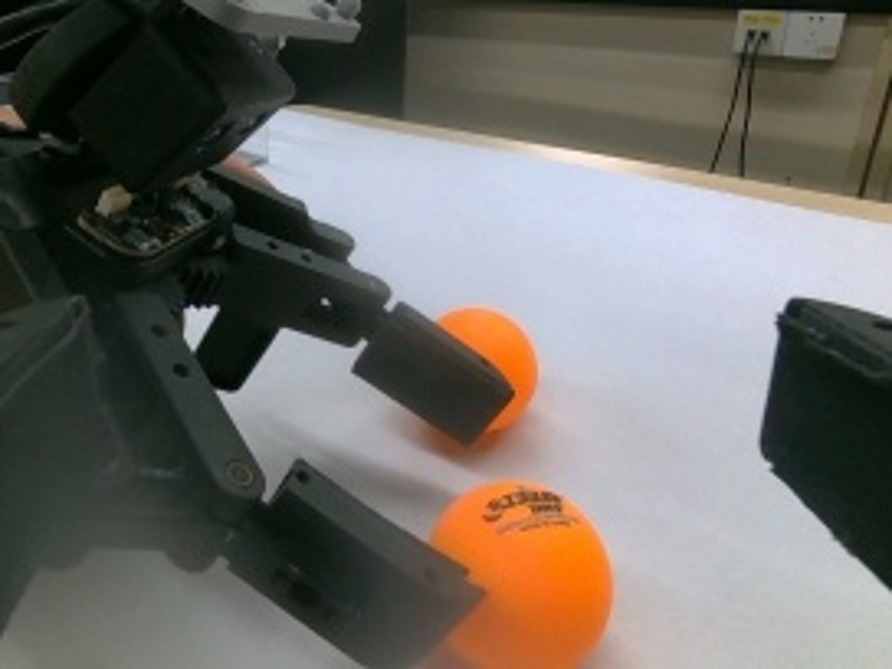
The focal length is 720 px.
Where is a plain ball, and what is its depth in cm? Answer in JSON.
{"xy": [496, 352], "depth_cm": 21.4}
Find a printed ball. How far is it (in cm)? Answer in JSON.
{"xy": [523, 565], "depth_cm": 13.6}
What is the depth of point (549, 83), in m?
1.676
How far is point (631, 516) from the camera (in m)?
0.196
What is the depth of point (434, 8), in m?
1.822
